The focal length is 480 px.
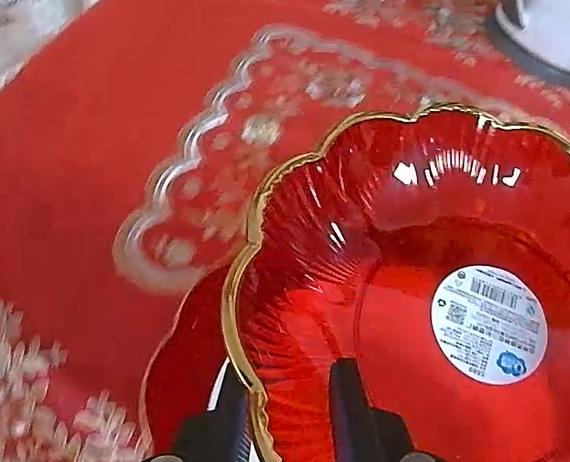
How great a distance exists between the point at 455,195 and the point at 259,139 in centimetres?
18.8

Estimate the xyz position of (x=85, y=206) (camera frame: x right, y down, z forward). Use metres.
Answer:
(-0.125, -0.016, 0.280)

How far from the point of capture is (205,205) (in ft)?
0.954

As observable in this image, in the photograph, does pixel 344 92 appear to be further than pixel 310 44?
No

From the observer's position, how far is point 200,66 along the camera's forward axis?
1.195 feet

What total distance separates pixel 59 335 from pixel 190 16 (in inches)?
12.15

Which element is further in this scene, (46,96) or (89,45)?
(89,45)

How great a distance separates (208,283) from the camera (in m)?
0.211

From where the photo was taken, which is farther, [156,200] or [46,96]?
[46,96]

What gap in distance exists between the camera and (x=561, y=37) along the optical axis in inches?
15.80

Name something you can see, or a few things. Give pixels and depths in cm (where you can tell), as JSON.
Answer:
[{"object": "red floral tablecloth", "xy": [42, 177], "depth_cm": 28.8}, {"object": "red plate", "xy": [174, 363], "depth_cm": 18.8}, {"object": "red glass bowl", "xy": [467, 302]}]

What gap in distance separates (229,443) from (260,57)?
348mm

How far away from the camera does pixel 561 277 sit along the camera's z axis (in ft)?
0.512

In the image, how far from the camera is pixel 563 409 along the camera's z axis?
5.08 inches

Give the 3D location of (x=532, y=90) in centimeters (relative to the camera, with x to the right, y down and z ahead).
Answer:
(24.9, -14.5, 42.1)

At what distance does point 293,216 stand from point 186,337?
87mm

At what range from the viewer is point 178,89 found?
34.6 centimetres

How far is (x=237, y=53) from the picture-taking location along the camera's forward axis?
37.9 centimetres
